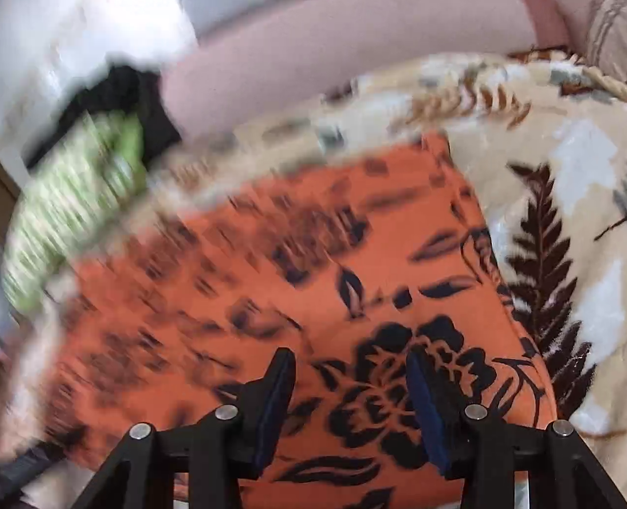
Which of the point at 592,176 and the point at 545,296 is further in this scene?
the point at 592,176

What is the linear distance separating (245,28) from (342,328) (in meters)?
0.526

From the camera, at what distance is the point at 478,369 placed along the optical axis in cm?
10.9

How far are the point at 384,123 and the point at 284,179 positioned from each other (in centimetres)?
14.0

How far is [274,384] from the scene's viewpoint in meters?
0.088

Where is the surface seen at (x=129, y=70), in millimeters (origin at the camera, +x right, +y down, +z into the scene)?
(-378, -368, 437)

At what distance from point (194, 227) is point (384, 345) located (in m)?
0.241

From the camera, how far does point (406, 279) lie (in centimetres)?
15.2

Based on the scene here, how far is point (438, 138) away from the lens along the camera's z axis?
0.748 feet

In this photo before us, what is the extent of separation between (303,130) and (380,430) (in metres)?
0.365

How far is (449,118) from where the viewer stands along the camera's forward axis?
28.2cm

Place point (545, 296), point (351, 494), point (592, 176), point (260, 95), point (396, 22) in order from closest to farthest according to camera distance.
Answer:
point (351, 494) < point (545, 296) < point (592, 176) < point (396, 22) < point (260, 95)

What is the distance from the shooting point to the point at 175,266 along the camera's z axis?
28.1 centimetres

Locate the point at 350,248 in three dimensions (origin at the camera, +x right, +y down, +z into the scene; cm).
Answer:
(2.4, -0.4, 19.1)

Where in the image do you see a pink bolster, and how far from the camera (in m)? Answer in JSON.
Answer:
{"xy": [343, 71], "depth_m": 0.383}

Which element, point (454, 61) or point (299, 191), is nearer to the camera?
point (299, 191)

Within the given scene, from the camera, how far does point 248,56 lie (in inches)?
15.72

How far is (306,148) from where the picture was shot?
0.352 m
